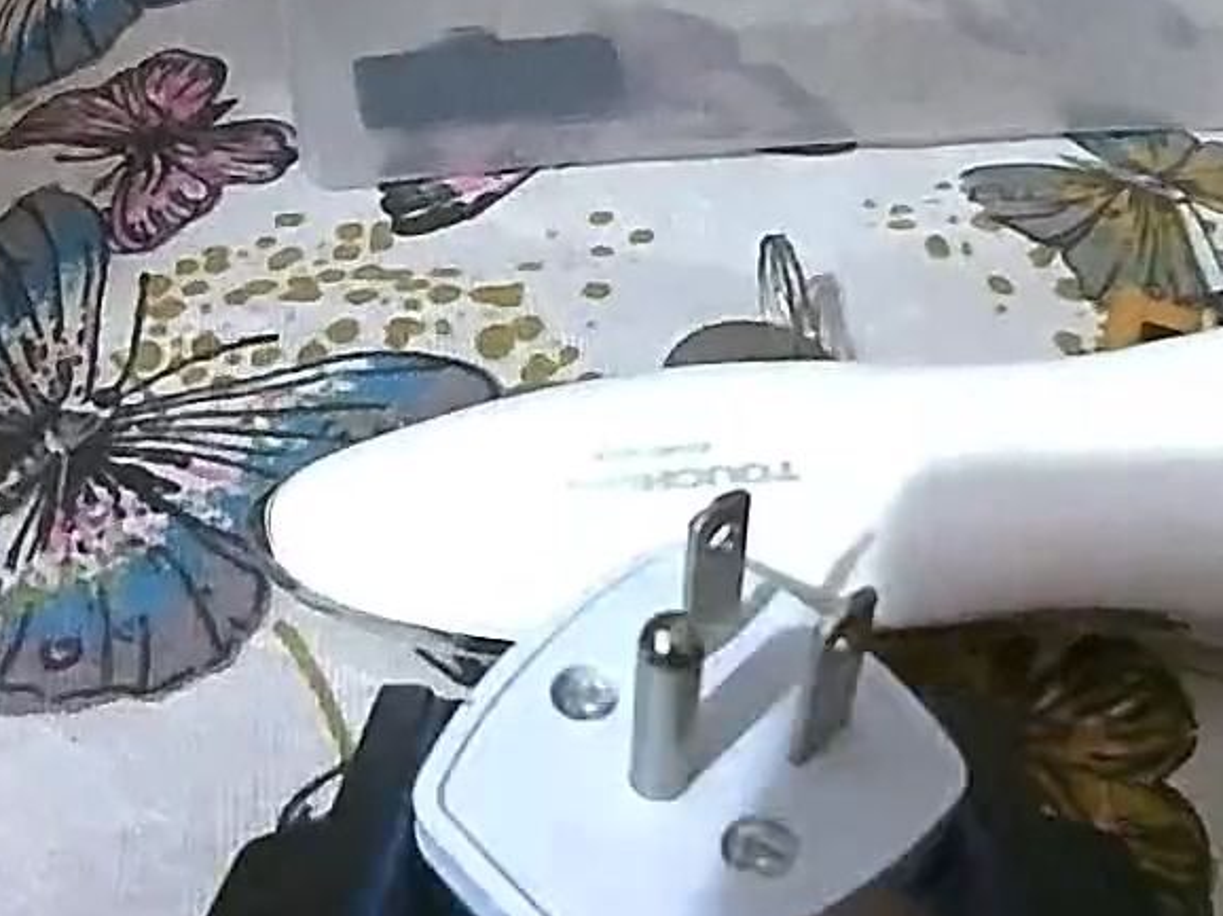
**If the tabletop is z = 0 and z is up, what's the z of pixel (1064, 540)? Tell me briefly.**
It's 0.9in up.

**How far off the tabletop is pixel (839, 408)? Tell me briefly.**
Its height is 1.0in.

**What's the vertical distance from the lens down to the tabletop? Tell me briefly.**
The camera is at 4.5in.

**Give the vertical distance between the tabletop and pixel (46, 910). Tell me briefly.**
Its height is 0.0in.

